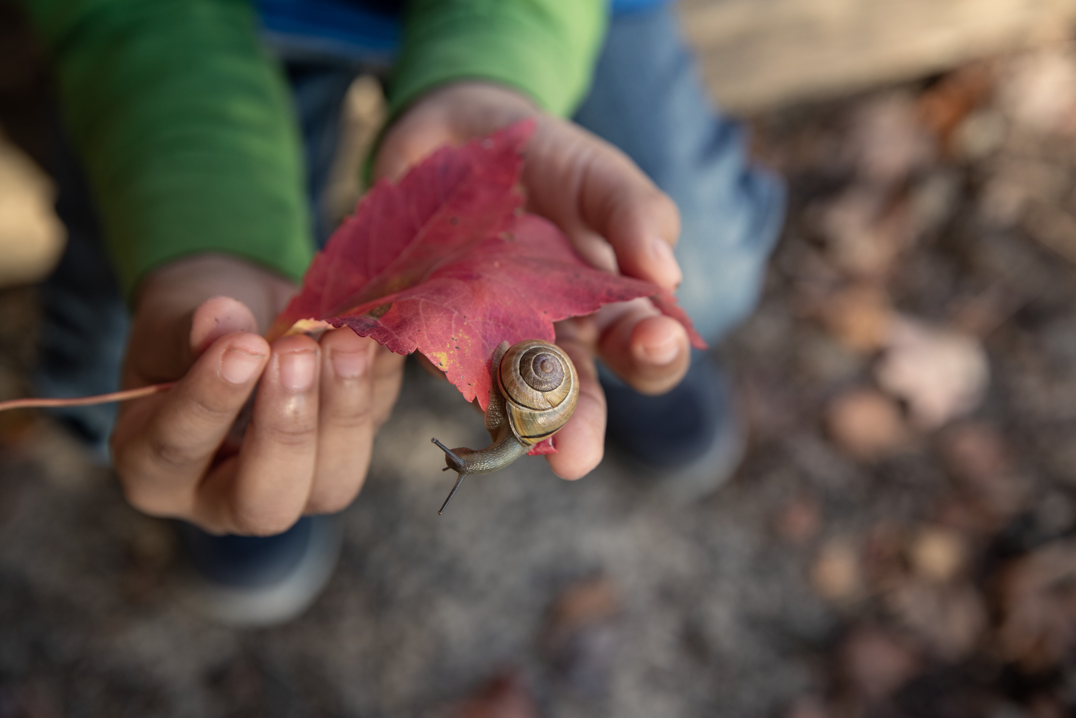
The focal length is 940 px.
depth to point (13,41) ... 16.5 inches.
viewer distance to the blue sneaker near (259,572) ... 16.3 inches.
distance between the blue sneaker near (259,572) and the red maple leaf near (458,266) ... 9.9 inches.
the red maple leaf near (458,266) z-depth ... 8.6 inches.
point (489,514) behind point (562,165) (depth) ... 7.0 inches.
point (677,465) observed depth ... 17.6 inches.
